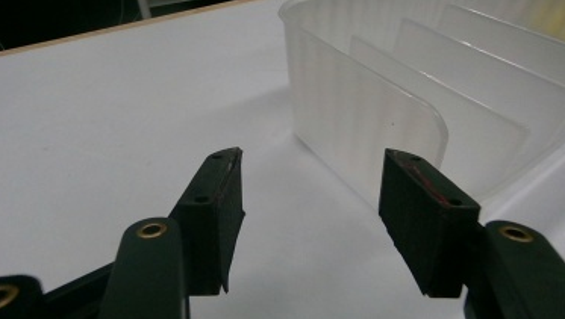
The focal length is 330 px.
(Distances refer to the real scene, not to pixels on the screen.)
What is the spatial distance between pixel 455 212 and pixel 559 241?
0.565 feet

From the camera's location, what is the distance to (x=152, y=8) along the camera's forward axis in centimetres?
150.6

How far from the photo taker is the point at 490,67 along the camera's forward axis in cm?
21.1

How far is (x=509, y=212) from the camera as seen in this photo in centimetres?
20.0

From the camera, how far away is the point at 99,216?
0.195 metres

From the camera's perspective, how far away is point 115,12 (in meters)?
1.531

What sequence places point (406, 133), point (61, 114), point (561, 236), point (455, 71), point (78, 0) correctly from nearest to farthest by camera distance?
point (406, 133) → point (561, 236) → point (455, 71) → point (61, 114) → point (78, 0)

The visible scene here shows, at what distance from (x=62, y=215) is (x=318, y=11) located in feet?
0.663

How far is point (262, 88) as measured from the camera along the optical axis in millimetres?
289

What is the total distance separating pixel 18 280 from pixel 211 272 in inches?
1.39

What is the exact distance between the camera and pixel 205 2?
5.347ft

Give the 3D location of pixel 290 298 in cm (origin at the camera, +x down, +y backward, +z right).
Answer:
(6.9, -16.3, 0.4)

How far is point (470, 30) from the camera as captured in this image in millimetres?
258

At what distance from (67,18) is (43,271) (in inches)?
62.17

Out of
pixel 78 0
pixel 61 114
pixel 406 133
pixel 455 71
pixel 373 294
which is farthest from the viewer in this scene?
pixel 78 0

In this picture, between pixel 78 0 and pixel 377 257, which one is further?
pixel 78 0

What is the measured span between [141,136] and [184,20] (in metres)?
0.211

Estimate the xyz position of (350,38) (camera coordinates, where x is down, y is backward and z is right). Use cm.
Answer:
(-8.5, -22.9, 4.8)

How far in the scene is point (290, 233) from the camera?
189mm

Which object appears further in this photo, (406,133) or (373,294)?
(373,294)

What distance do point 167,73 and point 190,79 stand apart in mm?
26

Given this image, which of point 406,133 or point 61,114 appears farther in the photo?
point 61,114

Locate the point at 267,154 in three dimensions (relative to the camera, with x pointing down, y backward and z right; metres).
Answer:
(-0.003, -0.232, -0.011)
